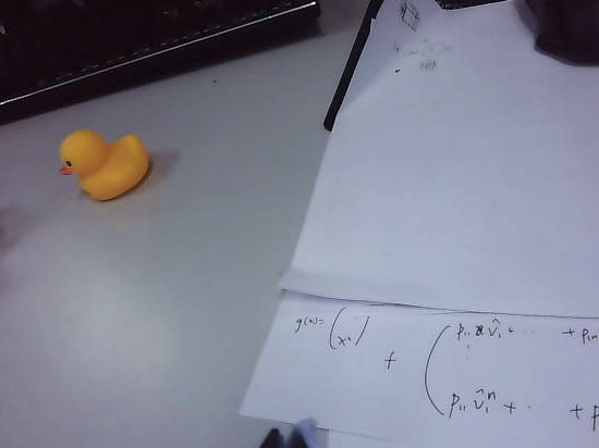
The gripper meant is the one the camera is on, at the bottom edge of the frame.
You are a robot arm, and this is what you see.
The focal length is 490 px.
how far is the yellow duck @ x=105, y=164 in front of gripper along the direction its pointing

24 cm

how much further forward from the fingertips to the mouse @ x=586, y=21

28 cm

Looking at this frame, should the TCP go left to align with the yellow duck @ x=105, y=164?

Yes

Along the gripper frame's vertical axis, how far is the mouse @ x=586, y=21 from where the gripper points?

4 cm up

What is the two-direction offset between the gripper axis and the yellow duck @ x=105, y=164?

14 cm left; 4 cm down

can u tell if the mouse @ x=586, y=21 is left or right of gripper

Right

